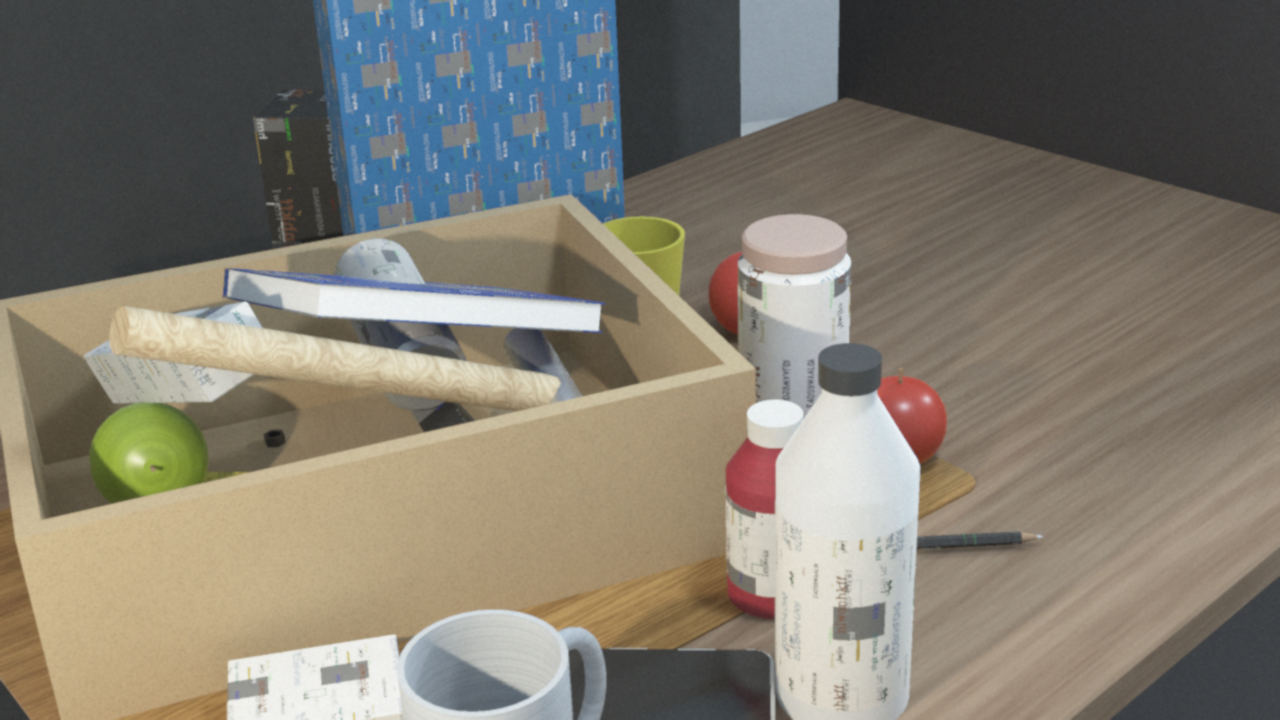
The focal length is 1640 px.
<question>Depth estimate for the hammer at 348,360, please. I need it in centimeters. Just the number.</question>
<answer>89.9</answer>
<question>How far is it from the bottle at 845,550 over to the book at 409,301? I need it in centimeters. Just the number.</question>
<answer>29.6</answer>
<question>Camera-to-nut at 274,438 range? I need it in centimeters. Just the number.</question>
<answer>110.0</answer>
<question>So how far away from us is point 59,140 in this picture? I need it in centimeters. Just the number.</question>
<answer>131.9</answer>
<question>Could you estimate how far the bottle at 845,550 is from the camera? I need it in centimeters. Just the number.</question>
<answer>78.0</answer>
